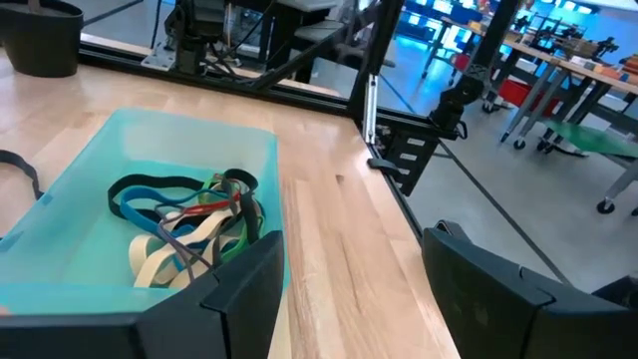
Input: how far is the black strap near [10, 158] in front of gripper along the direction its pointing
(Unit: centimetres) Answer in JSON.
Output: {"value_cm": 23.8}
Input: lateral offset of the black strap near [10, 158] from the gripper fingers? (Unit: centimetres) Answer in JSON. Use signs: + is right.
Output: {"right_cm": -34.9}
